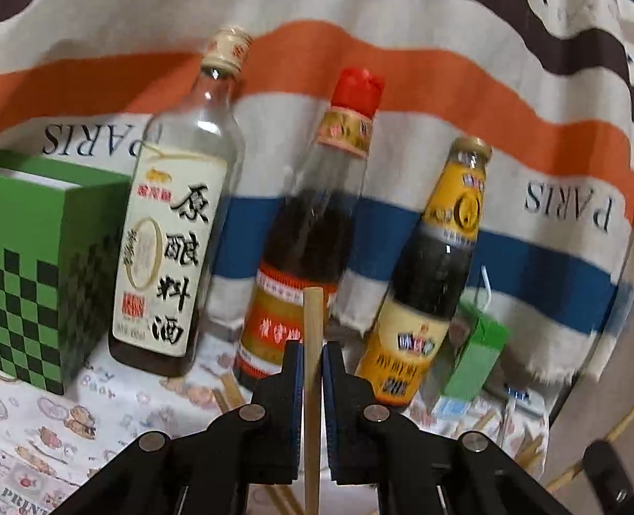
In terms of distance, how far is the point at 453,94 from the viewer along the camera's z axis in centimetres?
22.4

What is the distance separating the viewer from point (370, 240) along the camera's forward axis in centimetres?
26.0

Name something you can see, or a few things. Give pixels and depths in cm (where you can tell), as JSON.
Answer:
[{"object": "red-capped dark sauce bottle", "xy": [305, 252], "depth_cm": 22.0}, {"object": "yellow-labelled soy sauce bottle", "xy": [436, 273], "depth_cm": 23.5}, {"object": "clear rice wine bottle", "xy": [176, 210]}, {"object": "green checkered box", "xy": [6, 263]}, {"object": "wooden chopstick", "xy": [311, 420]}]

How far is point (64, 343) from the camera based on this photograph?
145 mm

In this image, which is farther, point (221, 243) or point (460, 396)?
point (460, 396)

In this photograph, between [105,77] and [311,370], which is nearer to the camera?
[311,370]

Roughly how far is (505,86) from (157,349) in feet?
1.218

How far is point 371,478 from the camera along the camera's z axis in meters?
0.066

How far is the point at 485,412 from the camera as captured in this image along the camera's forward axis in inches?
11.59

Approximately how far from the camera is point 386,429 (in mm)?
72

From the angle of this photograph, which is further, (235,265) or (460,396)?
(460,396)

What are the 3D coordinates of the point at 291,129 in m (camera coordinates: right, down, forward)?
(-0.018, -0.092, 0.219)

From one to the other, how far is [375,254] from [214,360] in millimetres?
163

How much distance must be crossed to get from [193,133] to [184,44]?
0.418 ft

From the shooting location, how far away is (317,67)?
0.693ft

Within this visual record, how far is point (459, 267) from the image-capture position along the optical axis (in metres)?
0.234

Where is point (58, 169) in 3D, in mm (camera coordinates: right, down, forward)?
(-224, -79, 207)

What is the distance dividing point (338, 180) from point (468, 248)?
0.113m
